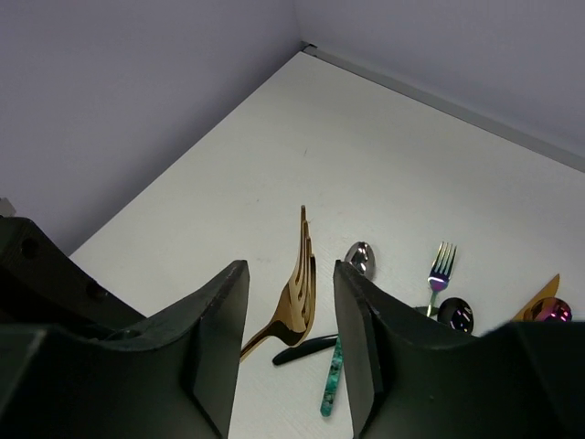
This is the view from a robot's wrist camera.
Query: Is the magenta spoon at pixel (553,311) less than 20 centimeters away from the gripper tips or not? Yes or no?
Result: No.
